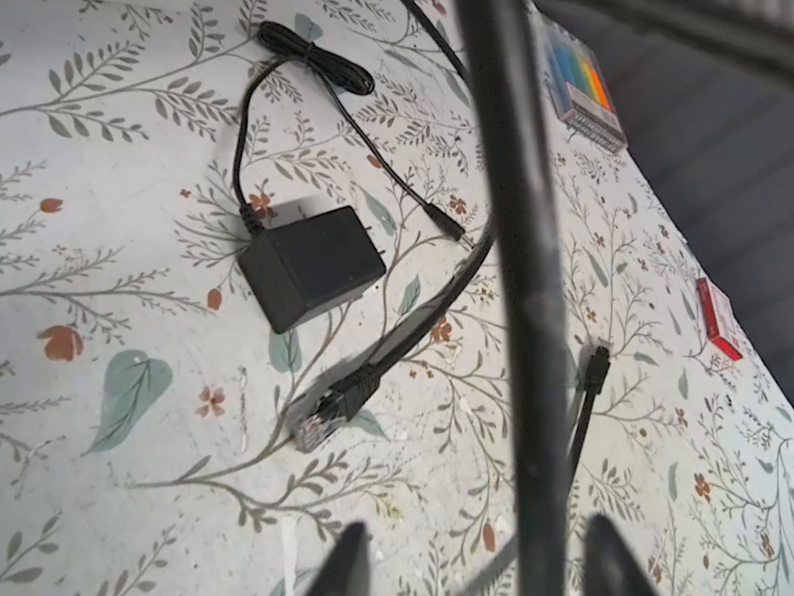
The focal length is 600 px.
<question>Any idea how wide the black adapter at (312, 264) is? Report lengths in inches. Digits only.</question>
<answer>1.4</answer>
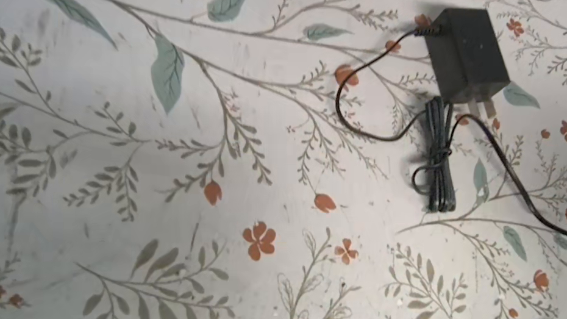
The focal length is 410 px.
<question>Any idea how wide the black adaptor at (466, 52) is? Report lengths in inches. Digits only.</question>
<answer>1.6</answer>
